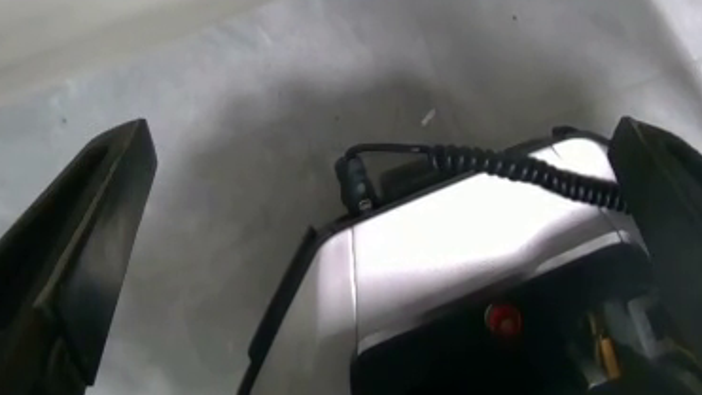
Range to the surface at [205, 199]? I need it in m. Round it. Digits only. -> 0.72
depth from camera for the surface at [246, 25]
I need it in m. Round it. Digits only. -> 0.69
Of the surface at [443, 99] and the surface at [458, 152], which is a longer way from the camera? -> surface at [443, 99]
Depth of the surface at [210, 33] from the viewer? I need it in m. Round it. Digits only. -> 0.69
What's the range from the camera to the surface at [299, 186]? I need it in m. Round it. Digits only. -> 0.73
